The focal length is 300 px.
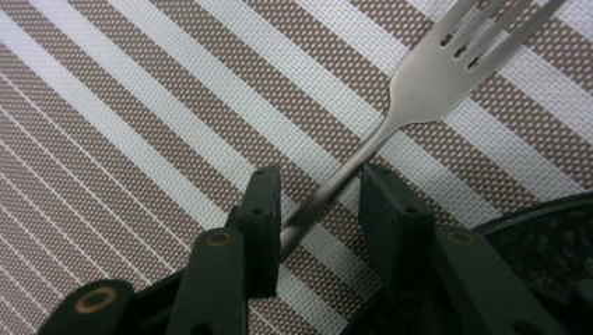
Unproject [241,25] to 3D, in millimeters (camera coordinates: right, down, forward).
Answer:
(-21, -55, 117)

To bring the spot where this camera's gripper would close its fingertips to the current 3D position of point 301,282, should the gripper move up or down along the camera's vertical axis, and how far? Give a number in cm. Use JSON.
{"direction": "down", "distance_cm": 3.8}

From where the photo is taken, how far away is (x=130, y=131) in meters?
0.13

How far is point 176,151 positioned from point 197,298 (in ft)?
0.29

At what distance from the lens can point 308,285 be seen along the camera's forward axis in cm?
12.0

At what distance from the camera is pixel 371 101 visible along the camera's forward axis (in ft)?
0.36

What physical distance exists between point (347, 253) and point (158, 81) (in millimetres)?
104

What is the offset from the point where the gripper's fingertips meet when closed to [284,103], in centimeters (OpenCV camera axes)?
(-1.4, -3.2, 0.3)

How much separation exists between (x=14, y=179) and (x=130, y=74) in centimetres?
8.0

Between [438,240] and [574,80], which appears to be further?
[574,80]

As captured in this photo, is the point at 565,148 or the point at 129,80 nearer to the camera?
the point at 565,148

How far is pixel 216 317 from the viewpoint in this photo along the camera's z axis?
0.05 metres

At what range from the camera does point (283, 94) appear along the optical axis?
0.12 m

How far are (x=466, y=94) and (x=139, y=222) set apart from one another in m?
0.14

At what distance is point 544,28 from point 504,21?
0.01m

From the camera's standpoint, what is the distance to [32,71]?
5.39 inches

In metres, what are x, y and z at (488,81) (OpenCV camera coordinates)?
(0.066, -0.030, 0.103)

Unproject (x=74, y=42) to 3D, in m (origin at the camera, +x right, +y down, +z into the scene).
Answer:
(-0.097, -0.055, 0.132)

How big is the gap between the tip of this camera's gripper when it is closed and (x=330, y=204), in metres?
0.008

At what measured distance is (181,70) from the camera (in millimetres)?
123

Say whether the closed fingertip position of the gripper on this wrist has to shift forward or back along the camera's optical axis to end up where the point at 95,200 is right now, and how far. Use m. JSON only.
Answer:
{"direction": "forward", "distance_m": 0.023}

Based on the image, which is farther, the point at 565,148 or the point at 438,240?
the point at 565,148

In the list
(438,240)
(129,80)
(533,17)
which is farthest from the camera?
(129,80)

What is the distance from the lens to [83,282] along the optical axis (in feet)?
0.46

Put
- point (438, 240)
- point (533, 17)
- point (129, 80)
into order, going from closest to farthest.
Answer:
point (438, 240) → point (533, 17) → point (129, 80)

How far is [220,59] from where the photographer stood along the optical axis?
0.12 meters
